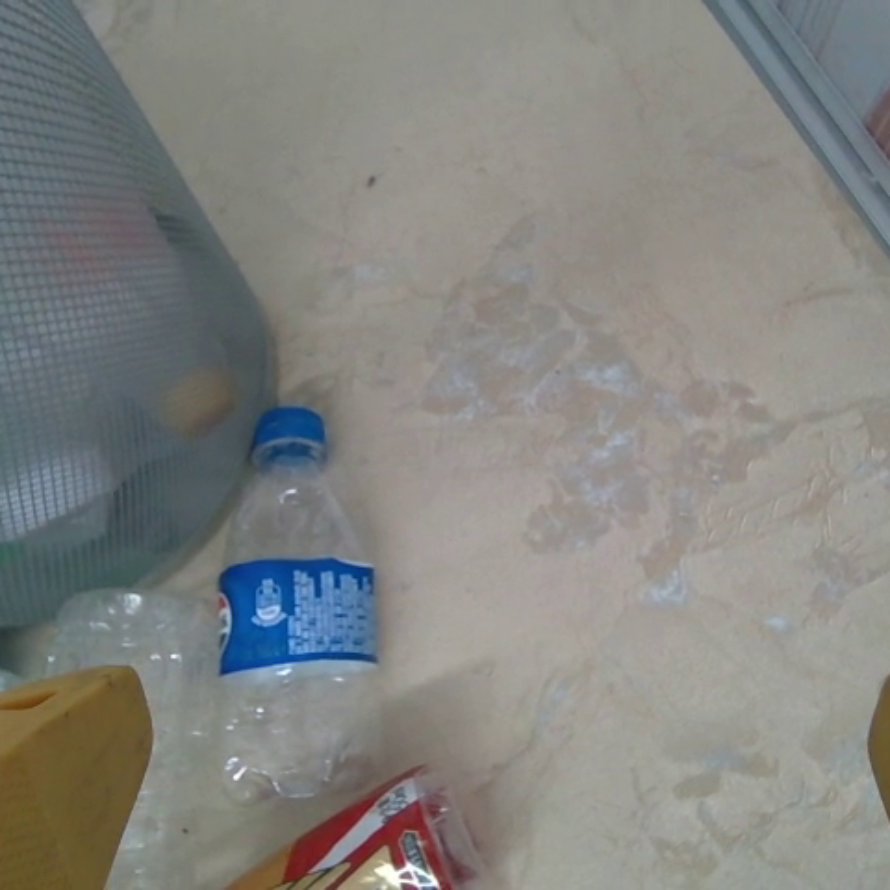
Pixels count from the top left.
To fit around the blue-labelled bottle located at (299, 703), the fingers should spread two inches.
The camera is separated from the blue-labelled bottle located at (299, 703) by eleven inches.
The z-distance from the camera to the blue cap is thirteen inches.
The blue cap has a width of one inch.
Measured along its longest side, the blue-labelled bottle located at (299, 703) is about six inches.
